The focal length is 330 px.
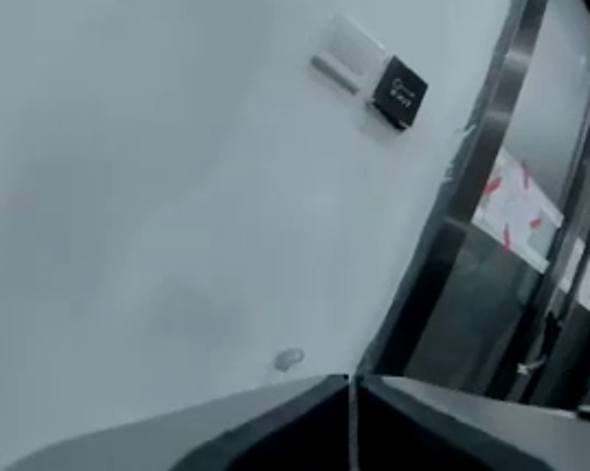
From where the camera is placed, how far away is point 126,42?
0.33 meters

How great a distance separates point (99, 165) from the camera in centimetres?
35.1

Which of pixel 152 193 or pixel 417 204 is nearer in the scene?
pixel 152 193

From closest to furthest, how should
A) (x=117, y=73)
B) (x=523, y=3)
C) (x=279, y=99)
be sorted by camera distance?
(x=117, y=73), (x=279, y=99), (x=523, y=3)

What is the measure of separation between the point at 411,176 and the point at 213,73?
338mm

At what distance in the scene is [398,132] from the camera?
1.620 feet

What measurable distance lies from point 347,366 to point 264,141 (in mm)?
385

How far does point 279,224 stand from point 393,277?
0.22 meters

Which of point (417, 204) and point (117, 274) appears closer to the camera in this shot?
point (117, 274)

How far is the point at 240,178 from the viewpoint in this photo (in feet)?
1.38

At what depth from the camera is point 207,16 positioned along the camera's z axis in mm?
362

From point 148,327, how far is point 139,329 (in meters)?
0.01

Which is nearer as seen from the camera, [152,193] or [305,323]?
[152,193]

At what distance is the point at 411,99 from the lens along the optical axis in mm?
482

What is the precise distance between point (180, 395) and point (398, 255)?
0.39 meters

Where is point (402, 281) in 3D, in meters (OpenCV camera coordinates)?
(0.183, 0.081, 0.544)

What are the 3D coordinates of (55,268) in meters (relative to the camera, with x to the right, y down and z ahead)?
(-0.274, 0.038, 0.348)

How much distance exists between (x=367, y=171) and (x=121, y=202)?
0.34 meters

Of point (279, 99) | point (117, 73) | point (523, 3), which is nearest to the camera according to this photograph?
point (117, 73)

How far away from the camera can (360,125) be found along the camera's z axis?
46.9 centimetres

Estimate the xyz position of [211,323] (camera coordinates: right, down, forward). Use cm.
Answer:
(-11.1, 11.5, 43.3)

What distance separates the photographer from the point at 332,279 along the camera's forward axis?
49.7cm

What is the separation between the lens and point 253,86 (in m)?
0.40
